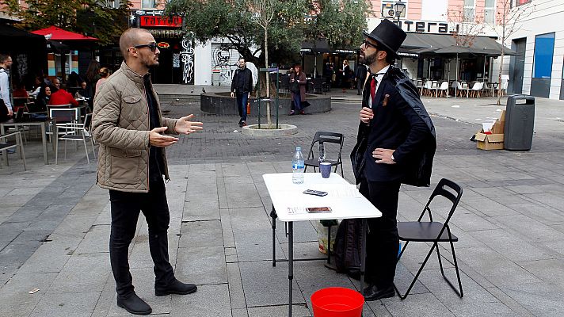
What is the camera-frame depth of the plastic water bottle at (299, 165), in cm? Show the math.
Edges: (297, 146), (298, 184)
Actual size across the line of sight: about 31.2 cm
Size in pixels = sqrt((298 - 297)^2 + (184 - 146)^2) = 38 px
Focal length: about 530 px
Distance = focal length * actual size / size in pixels = 530 * 31.2 / 38 = 435.2 cm
